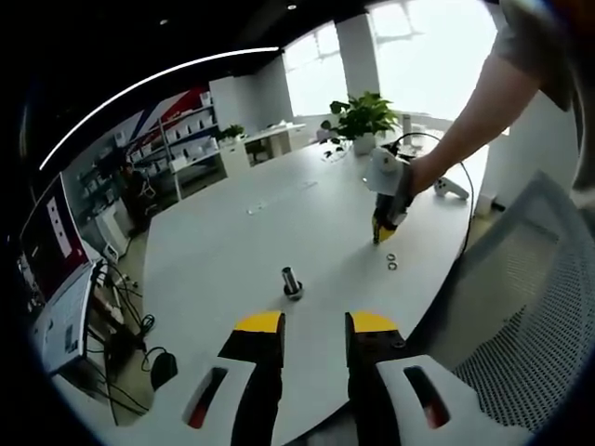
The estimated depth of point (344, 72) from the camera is 2.338 m.
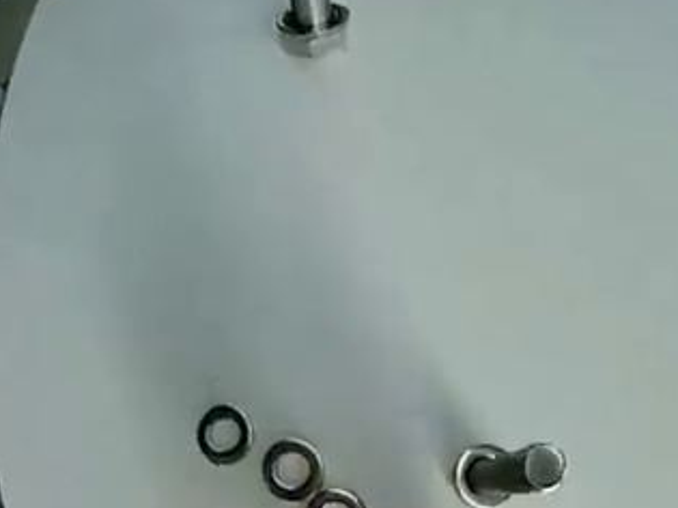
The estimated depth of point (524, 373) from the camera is 0.135 m.
